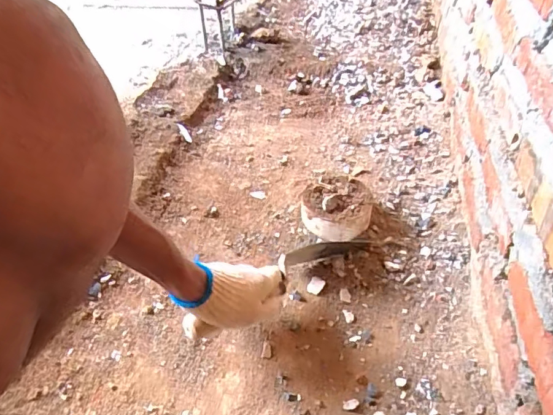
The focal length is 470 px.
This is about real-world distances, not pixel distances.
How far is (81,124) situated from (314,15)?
4.465 ft

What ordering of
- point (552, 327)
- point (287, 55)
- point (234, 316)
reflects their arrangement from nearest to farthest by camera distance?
point (552, 327) → point (234, 316) → point (287, 55)

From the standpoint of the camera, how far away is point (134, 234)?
1.479 ft

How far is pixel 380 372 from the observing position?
0.574 meters

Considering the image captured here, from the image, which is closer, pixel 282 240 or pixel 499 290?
pixel 499 290

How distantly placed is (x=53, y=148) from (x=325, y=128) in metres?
0.878

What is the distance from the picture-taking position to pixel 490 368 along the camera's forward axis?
542mm

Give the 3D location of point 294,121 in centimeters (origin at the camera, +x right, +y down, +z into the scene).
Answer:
(4.0, -18.7, 102.6)

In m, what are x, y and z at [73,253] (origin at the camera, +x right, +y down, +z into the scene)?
(-0.082, 0.019, 0.191)

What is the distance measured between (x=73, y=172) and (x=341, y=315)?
53.0 cm

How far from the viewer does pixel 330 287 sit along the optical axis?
674 millimetres

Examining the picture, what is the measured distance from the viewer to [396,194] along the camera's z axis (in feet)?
2.686

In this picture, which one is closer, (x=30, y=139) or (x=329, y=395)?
(x=30, y=139)

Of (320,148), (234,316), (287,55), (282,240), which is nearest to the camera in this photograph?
(234,316)

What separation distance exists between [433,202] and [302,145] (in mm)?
291

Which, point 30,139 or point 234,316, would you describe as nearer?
point 30,139

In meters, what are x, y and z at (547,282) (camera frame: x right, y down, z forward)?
(0.256, 0.070, 0.433)

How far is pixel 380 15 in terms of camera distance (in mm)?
1330

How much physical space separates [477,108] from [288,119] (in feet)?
1.344

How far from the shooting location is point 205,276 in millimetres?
499

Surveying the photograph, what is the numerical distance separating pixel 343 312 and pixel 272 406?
162 millimetres

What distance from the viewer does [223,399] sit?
55.5cm

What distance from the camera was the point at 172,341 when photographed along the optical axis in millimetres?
613
